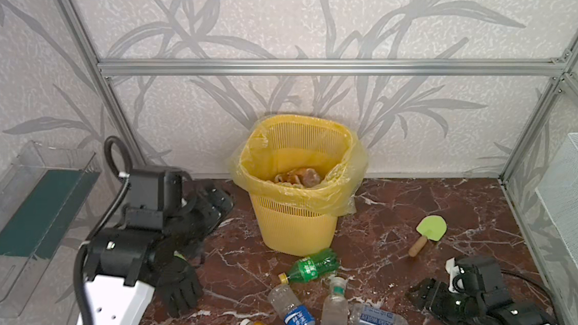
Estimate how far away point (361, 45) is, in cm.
95.4
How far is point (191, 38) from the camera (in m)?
0.934
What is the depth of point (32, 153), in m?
0.777
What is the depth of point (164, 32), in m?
0.919
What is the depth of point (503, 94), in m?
1.063
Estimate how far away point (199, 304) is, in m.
0.955
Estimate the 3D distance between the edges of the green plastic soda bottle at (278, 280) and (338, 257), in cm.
16.9
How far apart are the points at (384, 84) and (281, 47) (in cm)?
30.1
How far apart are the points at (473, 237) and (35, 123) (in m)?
1.121
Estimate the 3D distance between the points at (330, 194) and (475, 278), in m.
0.332
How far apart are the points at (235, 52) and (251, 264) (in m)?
0.557
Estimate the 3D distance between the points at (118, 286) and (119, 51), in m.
0.769
